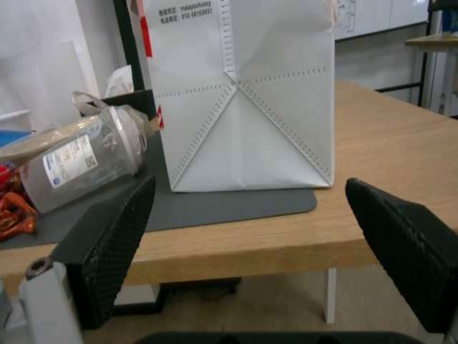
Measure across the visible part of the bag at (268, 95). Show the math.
True size ≈ 19.0 cm
Edges: (154, 95), (333, 95)
Size in pixels = 333 - 154 = 179 px
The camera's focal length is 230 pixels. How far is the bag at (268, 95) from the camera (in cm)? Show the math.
Distance from the camera = focal length · true size / size in pixels = 230 · 19.0 / 179 = 24.4 cm
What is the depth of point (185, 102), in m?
0.258
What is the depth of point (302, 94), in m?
0.221
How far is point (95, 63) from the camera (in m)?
0.820
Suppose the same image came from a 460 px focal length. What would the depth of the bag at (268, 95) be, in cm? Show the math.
Distance from the camera = focal length · true size / size in pixels = 460 · 19.0 / 179 = 48.8 cm
